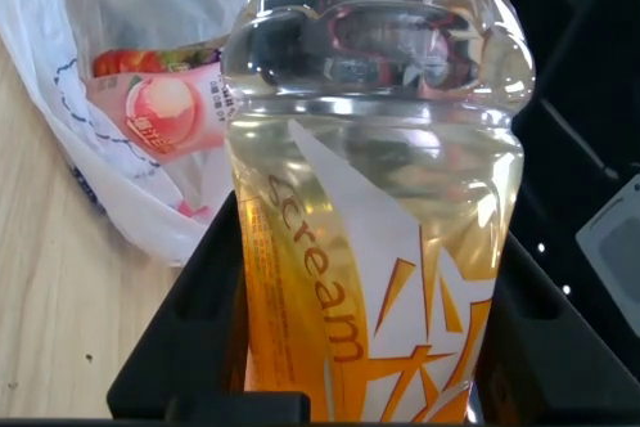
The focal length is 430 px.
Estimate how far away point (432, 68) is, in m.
0.078
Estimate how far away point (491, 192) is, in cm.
8.0
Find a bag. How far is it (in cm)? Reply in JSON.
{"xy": [64, 19], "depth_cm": 27.9}
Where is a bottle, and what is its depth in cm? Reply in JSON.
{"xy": [379, 75], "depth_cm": 7.7}
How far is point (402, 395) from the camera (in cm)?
8.4
